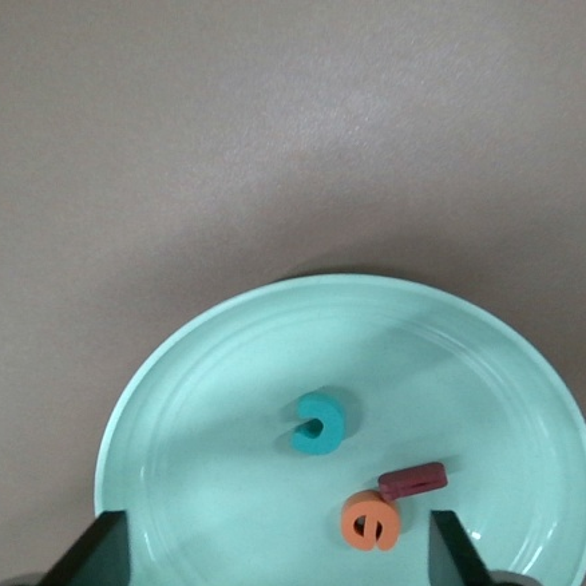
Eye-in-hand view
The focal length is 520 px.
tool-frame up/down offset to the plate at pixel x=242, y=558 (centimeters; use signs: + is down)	4.4
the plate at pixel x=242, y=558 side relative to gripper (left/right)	left
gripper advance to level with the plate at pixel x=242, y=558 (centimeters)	5.7
